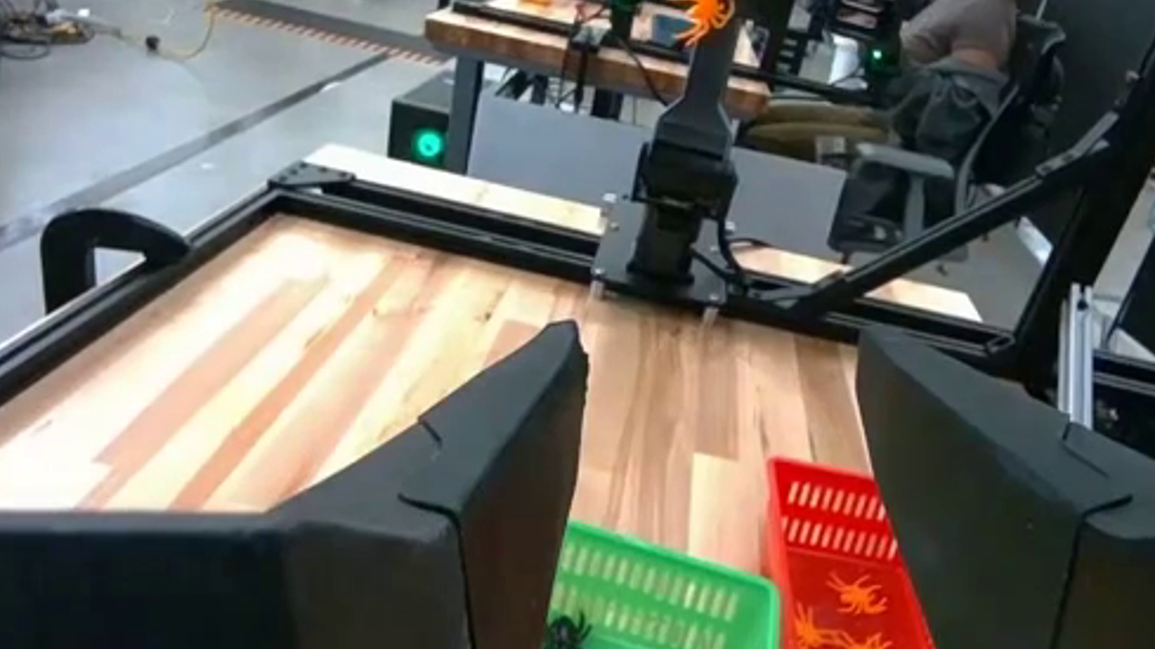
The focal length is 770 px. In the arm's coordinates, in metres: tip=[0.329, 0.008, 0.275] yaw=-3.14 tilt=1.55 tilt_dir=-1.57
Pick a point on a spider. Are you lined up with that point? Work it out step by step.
Spider: at (712, 5)
Where the gripper would land if lowered straight down: below the image
Error right in the image ≈ 0.004 m
Error up in the image ≈ 0.262 m
Image right, in the arm's axes = (cos(yaw), sin(yaw)) = (cos(-3.14), sin(-3.14)) = (-1.000, -0.002)
Image up, in the arm's axes = (-sin(yaw), cos(yaw)) = (0.002, -1.000)
Move = error right × image right + error up × image up = 0.004 × (-1.000, -0.002) + 0.262 × (0.002, -1.000) = (-0.003, -0.262) m
Goal = tip + move = (0.329, 0.008) + (-0.003, -0.262) = (0.326, -0.254) m
Distance to move = √((-0.003)² + (-0.262)²) = 0.262 m
Lined up (within 0.02 m)? 0.262 ≥ 0.02, so no
